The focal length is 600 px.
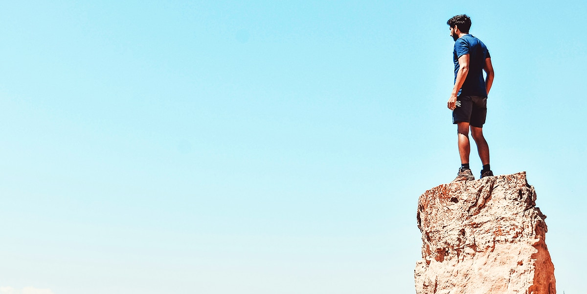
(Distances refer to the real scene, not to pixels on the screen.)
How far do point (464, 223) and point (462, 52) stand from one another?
6.39ft

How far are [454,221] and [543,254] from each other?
925 mm

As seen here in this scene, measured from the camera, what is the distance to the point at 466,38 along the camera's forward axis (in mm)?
6984

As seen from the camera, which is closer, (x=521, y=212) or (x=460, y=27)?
(x=521, y=212)

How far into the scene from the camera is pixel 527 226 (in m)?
5.94

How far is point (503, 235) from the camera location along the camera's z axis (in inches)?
239

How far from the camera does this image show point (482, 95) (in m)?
6.97

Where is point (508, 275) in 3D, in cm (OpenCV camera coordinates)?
(212, 126, 594)

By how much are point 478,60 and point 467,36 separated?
0.32m

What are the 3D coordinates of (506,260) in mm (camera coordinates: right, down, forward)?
(2115, 1127, 6004)

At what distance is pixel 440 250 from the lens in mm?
6504

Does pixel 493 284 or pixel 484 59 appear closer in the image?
pixel 493 284

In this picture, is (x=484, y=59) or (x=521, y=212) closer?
(x=521, y=212)

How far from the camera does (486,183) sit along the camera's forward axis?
632 centimetres

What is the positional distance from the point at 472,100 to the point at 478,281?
2.07 meters

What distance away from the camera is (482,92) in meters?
6.97

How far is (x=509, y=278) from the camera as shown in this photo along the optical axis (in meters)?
5.94

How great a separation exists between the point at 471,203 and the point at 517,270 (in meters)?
0.83

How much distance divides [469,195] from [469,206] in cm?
11

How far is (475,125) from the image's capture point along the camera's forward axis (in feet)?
22.8

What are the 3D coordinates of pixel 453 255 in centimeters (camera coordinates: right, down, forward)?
(170, 114, 639)
